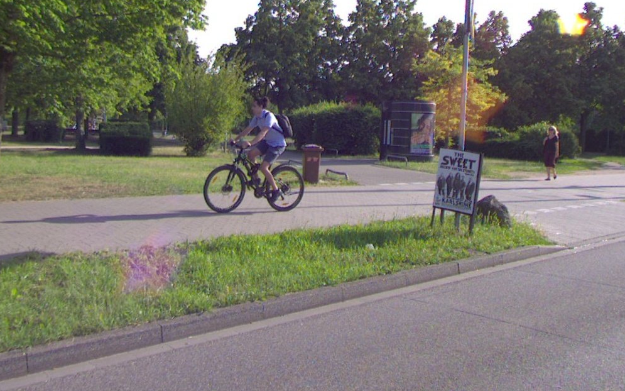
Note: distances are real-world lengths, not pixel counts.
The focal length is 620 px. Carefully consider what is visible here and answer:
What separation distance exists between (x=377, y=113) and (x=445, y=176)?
78.0 feet

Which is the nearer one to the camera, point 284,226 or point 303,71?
point 284,226

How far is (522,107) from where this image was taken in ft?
205

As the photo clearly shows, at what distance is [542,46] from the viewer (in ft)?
176

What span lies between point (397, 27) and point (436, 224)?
1634 inches

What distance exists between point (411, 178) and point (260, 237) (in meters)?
11.2

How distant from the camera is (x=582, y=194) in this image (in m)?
16.1

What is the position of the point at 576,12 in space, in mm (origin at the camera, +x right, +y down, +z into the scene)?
(24079, -16125, 58191)

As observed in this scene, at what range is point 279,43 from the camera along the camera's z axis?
44607 mm

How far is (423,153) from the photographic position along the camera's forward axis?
2771 centimetres

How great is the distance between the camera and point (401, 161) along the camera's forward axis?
2482 centimetres

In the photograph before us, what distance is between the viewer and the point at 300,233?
8025mm

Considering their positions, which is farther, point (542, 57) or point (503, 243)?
point (542, 57)

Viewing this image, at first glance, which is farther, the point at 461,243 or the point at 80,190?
the point at 80,190

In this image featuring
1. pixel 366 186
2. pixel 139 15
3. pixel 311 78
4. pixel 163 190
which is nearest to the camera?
pixel 139 15

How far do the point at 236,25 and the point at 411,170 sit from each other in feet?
97.2

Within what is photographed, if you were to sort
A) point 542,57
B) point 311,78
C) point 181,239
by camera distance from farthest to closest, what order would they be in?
point 542,57 → point 311,78 → point 181,239

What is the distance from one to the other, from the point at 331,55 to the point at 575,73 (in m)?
21.7

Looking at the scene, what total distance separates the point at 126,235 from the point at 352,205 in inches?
200

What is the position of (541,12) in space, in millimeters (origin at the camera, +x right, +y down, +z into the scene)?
(20293, -15756, 56392)

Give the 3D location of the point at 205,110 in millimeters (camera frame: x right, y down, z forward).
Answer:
(-4917, -3714, 27894)

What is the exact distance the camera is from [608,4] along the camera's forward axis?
2253 inches

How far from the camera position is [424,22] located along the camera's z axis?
188 feet
